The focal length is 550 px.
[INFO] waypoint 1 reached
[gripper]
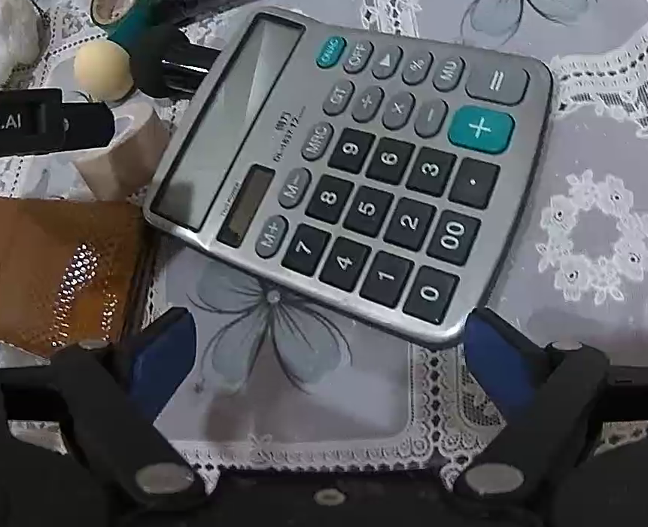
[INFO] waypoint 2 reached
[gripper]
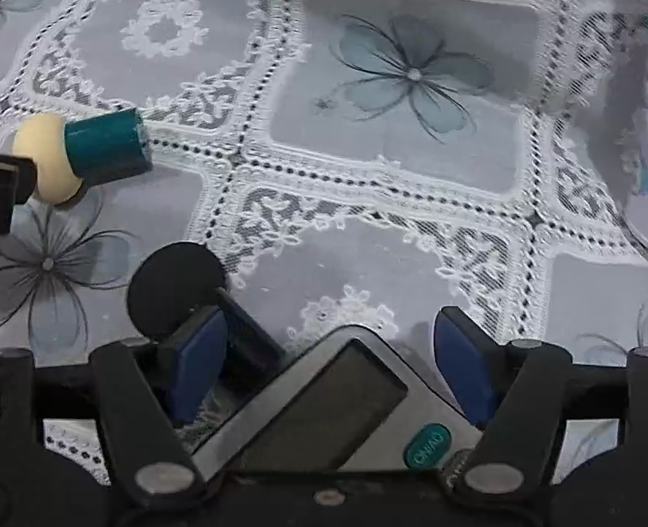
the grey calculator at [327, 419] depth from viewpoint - 17.1 centimetres
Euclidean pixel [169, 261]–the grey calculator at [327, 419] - 7.2 centimetres
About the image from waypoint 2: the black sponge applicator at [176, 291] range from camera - 18.0 centimetres
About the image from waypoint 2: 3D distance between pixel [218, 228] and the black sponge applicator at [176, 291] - 4.5 centimetres
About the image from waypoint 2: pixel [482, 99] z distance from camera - 23.6 centimetres
